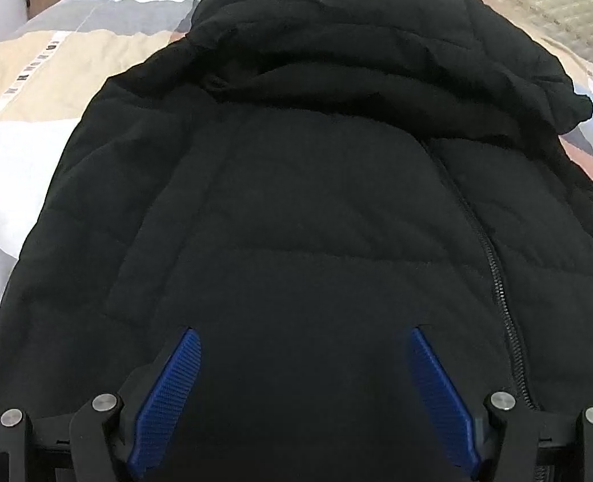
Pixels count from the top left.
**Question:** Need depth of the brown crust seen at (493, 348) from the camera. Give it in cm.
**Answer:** not in frame

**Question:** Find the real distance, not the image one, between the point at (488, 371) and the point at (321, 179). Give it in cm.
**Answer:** 15.0 cm

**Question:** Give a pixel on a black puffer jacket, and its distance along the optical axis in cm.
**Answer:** (310, 156), 23.7 cm

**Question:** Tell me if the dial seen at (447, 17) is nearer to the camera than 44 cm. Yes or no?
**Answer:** can't see any dial

